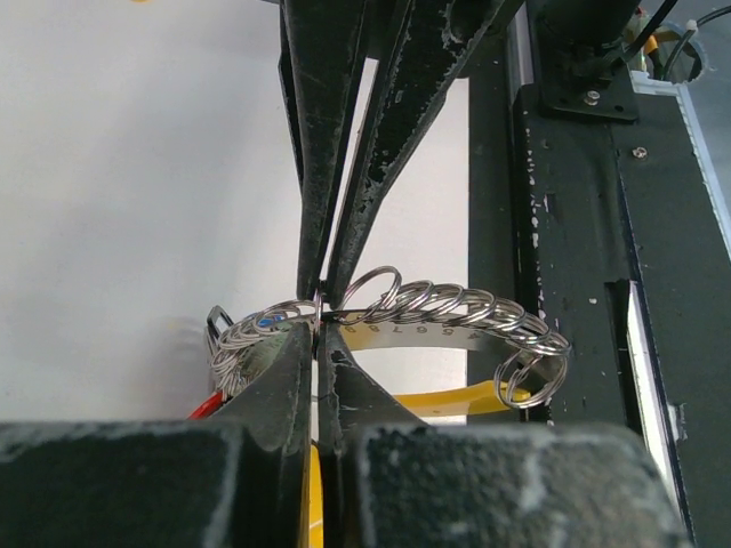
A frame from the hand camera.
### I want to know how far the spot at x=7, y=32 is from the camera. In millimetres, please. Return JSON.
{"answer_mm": 367}

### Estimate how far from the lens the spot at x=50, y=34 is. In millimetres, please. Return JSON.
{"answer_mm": 371}

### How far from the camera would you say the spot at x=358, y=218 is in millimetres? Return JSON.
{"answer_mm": 121}

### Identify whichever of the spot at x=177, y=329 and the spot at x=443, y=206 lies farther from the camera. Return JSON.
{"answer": "spot at x=443, y=206"}

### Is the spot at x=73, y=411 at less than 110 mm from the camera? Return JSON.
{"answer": false}

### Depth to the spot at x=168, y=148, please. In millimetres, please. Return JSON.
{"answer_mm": 323}

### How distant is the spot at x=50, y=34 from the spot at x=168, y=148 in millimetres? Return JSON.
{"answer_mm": 166}

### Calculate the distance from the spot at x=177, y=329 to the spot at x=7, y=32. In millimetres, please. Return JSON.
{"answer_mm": 309}

